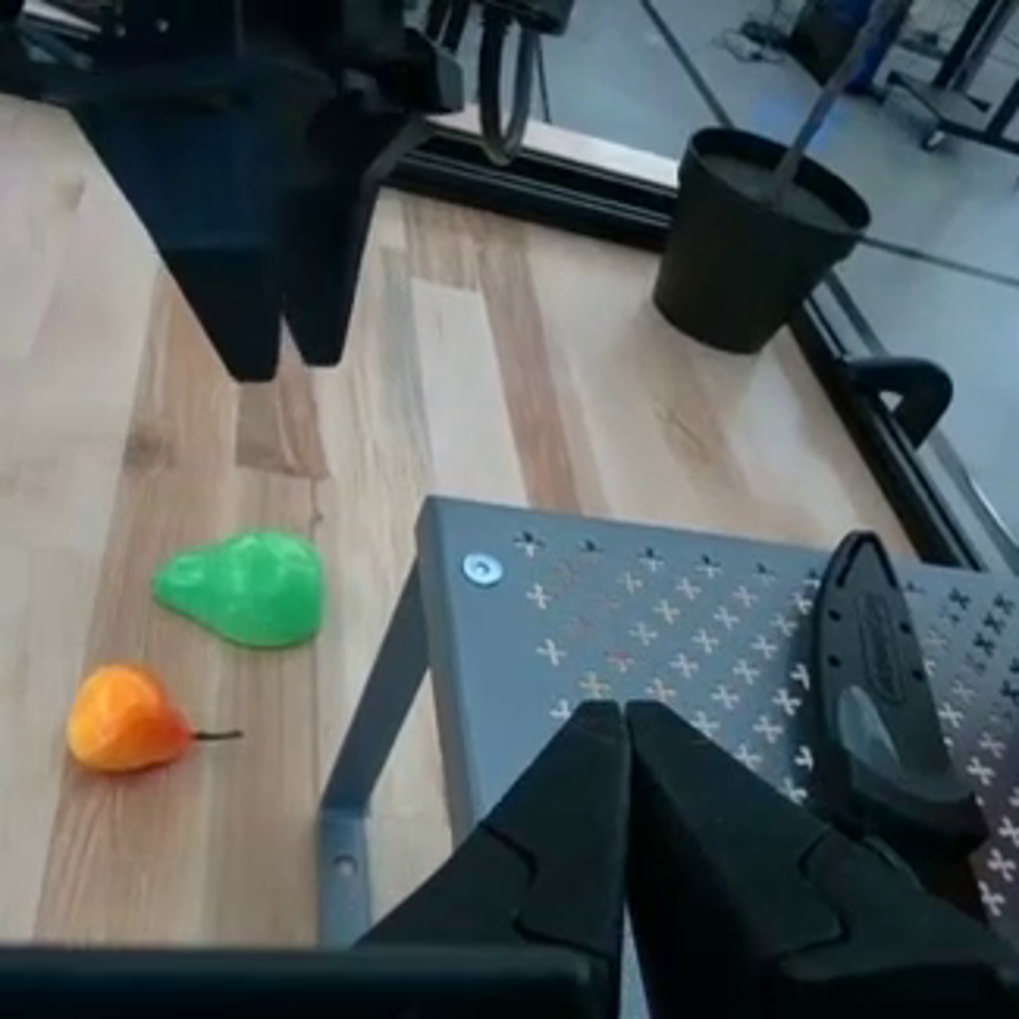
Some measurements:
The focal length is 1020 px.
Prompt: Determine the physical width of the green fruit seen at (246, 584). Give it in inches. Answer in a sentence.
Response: The physical width of the green fruit seen at (246, 584) comes out to 1.5 inches.

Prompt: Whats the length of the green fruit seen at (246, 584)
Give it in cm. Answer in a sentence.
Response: Physically, the green fruit seen at (246, 584) is about 5.8 centimeters in length.

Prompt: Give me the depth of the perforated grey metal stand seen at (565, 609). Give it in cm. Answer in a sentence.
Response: From the lens, the perforated grey metal stand seen at (565, 609) is about 22.8 centimeters away.

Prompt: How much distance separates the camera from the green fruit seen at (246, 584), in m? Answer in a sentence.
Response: In camera coordinates, the green fruit seen at (246, 584) has a depth of 0.361 meters.

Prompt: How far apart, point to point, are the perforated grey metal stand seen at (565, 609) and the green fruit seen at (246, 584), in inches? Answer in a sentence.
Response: A string stretched from the perforated grey metal stand seen at (565, 609) to the green fruit seen at (246, 584) would measure 6.7 inches.

